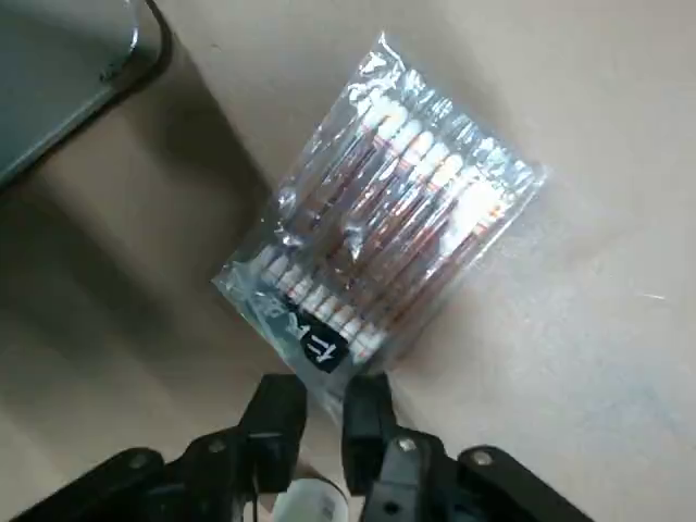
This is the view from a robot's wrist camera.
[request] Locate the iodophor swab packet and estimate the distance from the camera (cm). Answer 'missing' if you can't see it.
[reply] (380, 228), 15.4 centimeters
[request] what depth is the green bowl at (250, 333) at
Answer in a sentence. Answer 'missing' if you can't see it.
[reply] missing
